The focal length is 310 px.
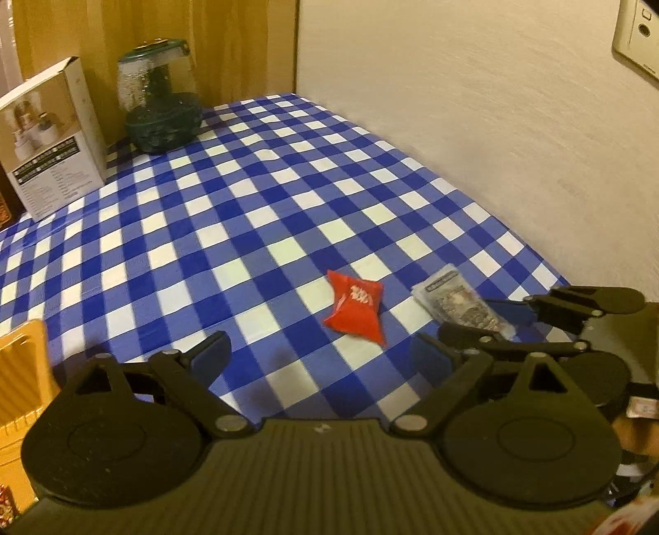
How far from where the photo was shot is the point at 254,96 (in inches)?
21.02

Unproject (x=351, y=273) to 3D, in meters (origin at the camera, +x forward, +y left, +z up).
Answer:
(0.265, -0.026, -0.011)

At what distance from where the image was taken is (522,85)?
0.229m

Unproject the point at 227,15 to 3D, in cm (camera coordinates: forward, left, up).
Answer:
(38.2, 16.1, 42.0)

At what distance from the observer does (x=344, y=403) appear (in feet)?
0.622

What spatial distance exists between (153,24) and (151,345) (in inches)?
18.74

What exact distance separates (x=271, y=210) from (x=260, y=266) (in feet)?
0.247

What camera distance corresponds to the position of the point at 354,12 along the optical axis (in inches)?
13.98

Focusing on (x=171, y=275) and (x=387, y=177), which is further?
(x=387, y=177)

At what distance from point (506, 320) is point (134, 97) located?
0.493 meters

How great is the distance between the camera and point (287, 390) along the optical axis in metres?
0.194

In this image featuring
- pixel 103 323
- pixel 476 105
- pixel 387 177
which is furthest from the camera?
pixel 387 177

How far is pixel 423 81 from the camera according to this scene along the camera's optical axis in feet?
1.092

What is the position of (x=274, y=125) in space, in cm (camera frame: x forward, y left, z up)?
(45.4, 7.3, 21.5)

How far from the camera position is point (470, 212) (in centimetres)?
32.8

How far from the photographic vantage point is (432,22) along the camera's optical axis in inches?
10.67

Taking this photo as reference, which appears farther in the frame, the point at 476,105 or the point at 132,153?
the point at 132,153

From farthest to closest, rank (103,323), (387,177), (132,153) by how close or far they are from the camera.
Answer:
(132,153)
(387,177)
(103,323)

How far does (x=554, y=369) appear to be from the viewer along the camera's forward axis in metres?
0.070

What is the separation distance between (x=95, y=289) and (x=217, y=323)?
13.8 cm

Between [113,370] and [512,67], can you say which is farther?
[512,67]

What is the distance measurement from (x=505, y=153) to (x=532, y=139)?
0.040 m

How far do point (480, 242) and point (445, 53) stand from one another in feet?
0.754
